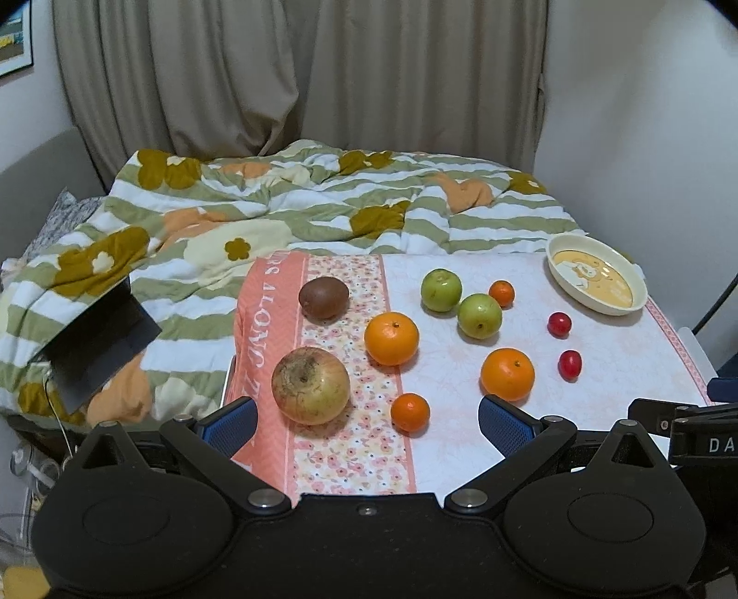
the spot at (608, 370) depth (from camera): 0.363 meters
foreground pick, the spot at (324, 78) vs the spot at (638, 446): the spot at (638, 446)
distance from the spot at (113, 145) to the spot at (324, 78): 1.002 meters
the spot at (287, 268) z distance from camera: 0.476 meters
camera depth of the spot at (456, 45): 1.081 meters
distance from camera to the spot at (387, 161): 1.233 meters
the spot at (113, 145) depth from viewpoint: 1.095 meters
